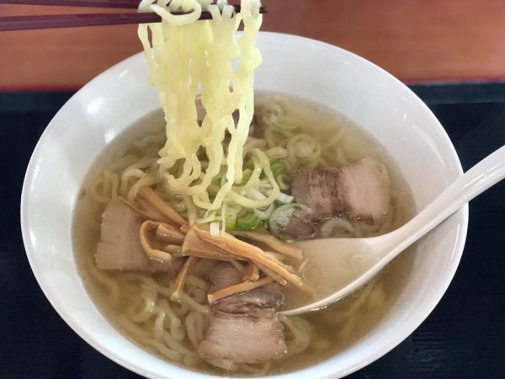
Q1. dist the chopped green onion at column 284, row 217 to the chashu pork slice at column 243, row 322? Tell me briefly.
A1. Somewhere around 0.065 m.

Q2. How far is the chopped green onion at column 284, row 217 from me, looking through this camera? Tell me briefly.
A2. The camera is 0.393 m from the chopped green onion at column 284, row 217.

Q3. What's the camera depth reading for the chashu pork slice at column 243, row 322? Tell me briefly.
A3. About 0.354 m.

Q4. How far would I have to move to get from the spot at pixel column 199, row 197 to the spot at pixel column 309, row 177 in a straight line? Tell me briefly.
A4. That's roughly 0.065 m.

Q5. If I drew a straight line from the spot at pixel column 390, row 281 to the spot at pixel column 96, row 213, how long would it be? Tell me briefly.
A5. That's roughly 0.156 m.

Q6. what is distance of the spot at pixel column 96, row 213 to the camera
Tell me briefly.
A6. 0.395 m from the camera.

